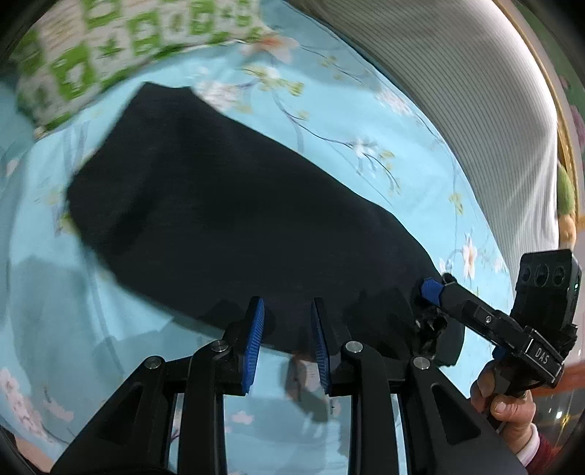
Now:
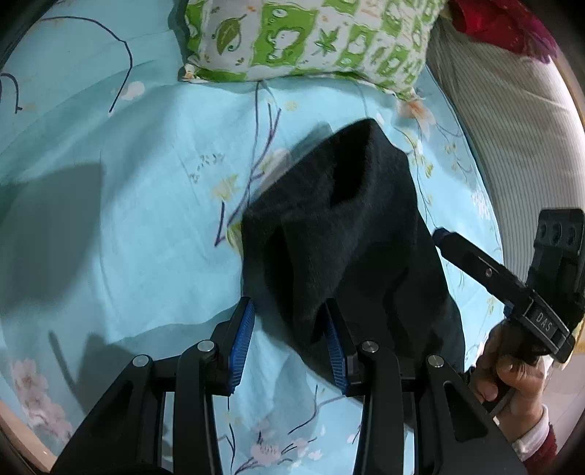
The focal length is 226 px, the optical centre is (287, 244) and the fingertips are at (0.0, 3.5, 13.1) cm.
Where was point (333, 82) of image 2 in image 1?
[152, 67]
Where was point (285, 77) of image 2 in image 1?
[104, 91]
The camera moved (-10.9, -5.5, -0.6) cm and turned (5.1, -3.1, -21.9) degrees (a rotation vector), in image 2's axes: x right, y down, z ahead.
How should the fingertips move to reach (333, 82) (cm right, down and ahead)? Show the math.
Match in image 1: (152, 67)
Lens distortion: too large to triangulate
Estimated depth ≈ 17.8 cm
Right of the camera ≈ 4.5 cm
Down from the camera ≈ -16.1 cm
From the fingertips = (right, down, depth) - fingertips = (4.5, -16.1, 17.8) - (0.0, 3.5, 13.1) = (4.5, -19.6, 4.7) cm
Between the fingers? no
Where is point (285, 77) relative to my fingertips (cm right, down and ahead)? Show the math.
Match in image 1: (104, 91)
Lens distortion: too large to triangulate
Estimated depth ≈ 15.0 cm
Right of the camera ≈ -0.2 cm
Down from the camera ≈ -13.9 cm
From the fingertips = (right, down, depth) - fingertips = (-0.2, -13.9, 15.0) - (0.0, 3.5, 13.1) = (-0.2, -17.4, 1.9) cm
Between the fingers? no
